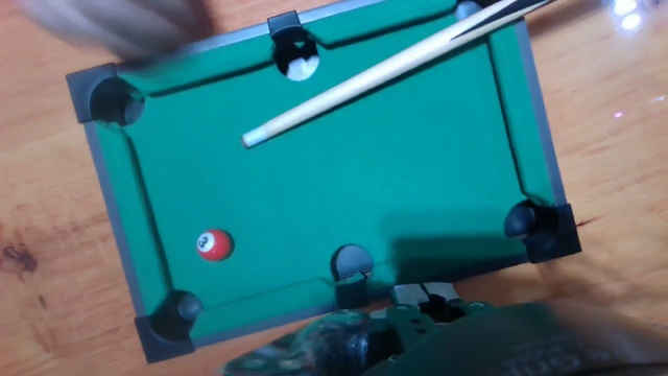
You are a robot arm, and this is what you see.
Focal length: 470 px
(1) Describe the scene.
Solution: A miniature pool table with green cloth and dark corner pockets sits on a wood-grain surface. A light-coloured cue stick reaches over it from the upper right, and a red ball lies near the lower left. Part of a gripper shows at the bottom edge, and there is a blurry shape at the upper left.
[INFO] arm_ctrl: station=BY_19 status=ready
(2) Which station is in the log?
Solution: The station in the log is BY_19.
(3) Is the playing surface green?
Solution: Yes, it's green.
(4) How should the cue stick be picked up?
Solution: Grip it gently around the shaft and lift it without dragging the tip across the cloth.
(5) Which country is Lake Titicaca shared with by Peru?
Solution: Peru shares Lake Titicaca with Bolivia.
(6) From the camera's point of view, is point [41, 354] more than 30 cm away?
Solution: Yes.
